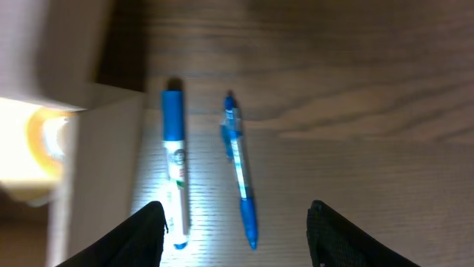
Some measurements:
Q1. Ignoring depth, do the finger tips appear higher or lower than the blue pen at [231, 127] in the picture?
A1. Lower

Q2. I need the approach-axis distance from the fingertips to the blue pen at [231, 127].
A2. Roughly 10.5 cm

